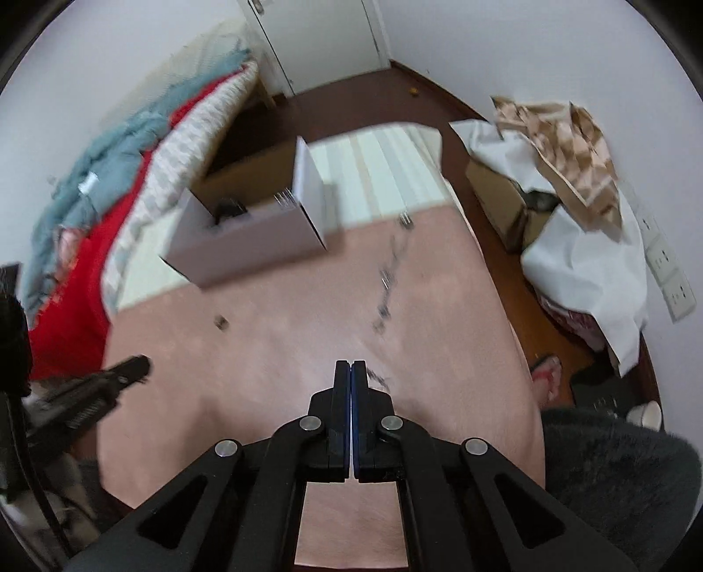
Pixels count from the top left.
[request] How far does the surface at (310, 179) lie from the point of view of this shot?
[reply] Approximately 0.27 metres
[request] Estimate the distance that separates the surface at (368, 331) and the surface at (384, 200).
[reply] Approximately 0.16 metres
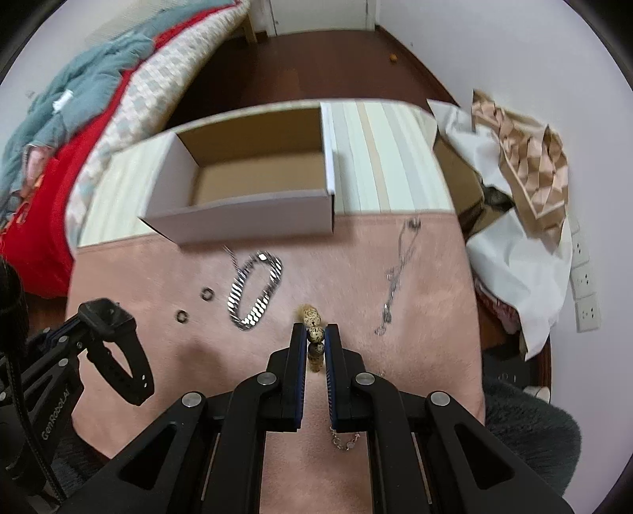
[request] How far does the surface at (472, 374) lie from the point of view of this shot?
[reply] Approximately 0.19 metres
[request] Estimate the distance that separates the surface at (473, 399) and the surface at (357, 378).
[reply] Approximately 0.20 metres
